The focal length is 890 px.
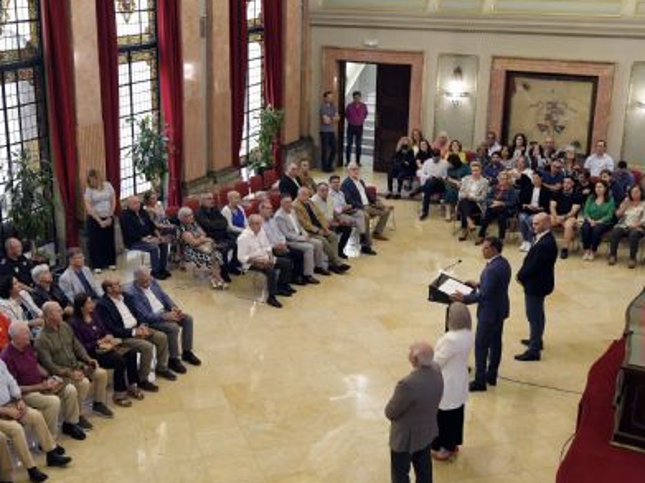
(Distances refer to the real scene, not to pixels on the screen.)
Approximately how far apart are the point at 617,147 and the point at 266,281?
7.17 metres

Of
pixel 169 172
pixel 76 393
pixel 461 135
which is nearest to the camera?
pixel 76 393

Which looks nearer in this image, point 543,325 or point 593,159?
point 543,325

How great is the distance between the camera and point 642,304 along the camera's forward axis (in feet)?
24.5

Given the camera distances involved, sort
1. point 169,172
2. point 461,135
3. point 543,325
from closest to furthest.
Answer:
point 543,325
point 169,172
point 461,135

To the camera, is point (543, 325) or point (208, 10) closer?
point (543, 325)

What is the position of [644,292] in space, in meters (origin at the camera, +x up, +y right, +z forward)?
(-0.43, 2.73, 7.86)

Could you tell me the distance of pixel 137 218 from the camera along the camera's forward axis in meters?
11.3

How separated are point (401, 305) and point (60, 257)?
441cm

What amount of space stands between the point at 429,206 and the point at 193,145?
398 cm

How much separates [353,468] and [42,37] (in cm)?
659

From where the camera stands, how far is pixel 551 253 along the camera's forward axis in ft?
28.9

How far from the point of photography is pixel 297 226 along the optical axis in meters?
11.5

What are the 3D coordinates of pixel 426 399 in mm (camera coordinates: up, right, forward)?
(-1085, 708, 6226)

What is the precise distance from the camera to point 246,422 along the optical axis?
7.96 metres

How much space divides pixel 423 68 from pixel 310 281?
6203mm

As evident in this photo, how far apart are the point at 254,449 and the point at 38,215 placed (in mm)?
4411

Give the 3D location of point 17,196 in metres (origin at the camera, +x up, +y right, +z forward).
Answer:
(0.52, -3.55, 10.15)

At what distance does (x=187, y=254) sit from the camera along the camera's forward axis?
1125 centimetres

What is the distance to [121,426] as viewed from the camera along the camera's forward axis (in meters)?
7.83

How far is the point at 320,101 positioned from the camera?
17056mm

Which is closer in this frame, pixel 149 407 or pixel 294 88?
pixel 149 407

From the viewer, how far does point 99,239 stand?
11340 mm
